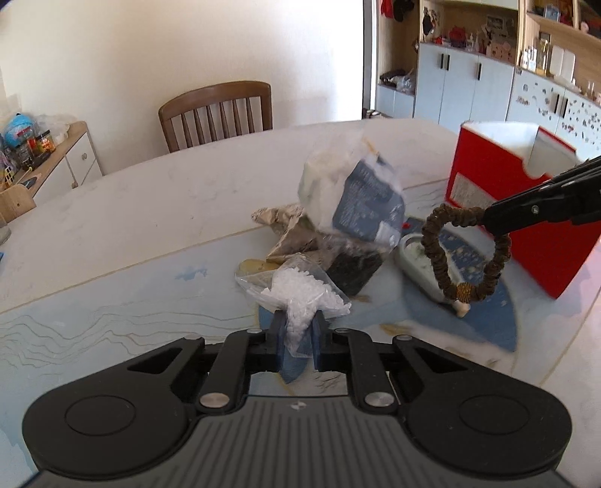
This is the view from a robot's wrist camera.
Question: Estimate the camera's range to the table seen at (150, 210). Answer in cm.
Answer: 35.7 centimeters.

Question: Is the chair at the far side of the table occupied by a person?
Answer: No, nobody is sitting in the chair.

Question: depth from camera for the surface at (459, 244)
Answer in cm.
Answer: 27.8 centimeters.

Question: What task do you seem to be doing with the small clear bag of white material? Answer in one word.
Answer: Grasping

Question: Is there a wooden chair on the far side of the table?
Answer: Yes, a brown wooden chair with a slatted back is there.

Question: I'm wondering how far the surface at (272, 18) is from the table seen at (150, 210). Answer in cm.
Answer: 102.8 centimeters.

